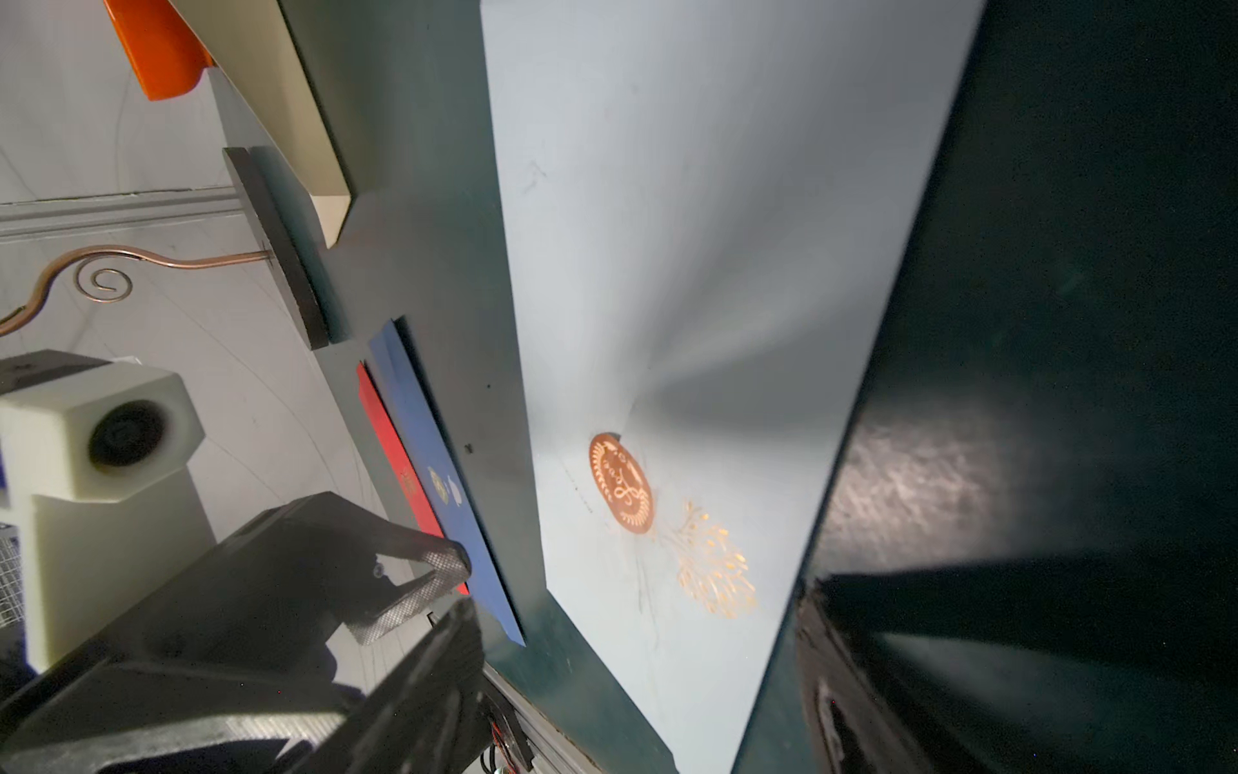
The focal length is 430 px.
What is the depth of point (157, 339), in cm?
62.5
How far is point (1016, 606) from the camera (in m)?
0.065
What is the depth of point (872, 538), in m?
0.079
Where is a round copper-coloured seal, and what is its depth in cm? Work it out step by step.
Position in the image: (621, 482)
Edge pixels: (596, 436), (648, 530)
Size in pixels = √((648 - 596)² + (530 - 436)²) = 107 px
Physical size ≈ 3.1 cm
Distance from the camera = focal length × physical size / size in pixels = 430 × 3.1 / 107 = 12.5 cm
